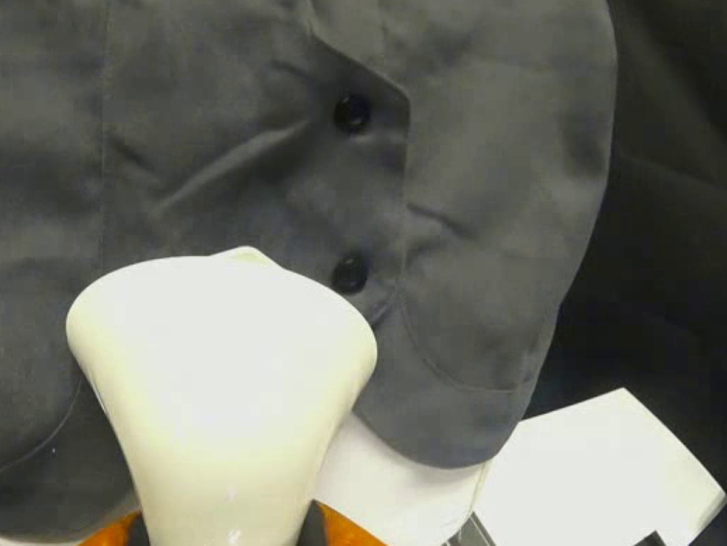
1. Which of these two is further from the camera: the white table near (x=594, y=483), pixel (x=170, y=542)?
white table near (x=594, y=483)
2. How far is pixel (x=478, y=296) from where the picture was taken in meters?
0.207
3. Can you see whether pixel (x=532, y=498) or pixel (x=591, y=407) is farther from the camera?
pixel (x=591, y=407)
4. how far away is pixel (x=601, y=382) from the camera in this shot
(in meters)
1.047
5. Estimate the distance between the camera and pixel (x=511, y=541). (in meters)
0.554
6. Along the viewing direction, how far away is pixel (x=612, y=331) in meters?
1.025
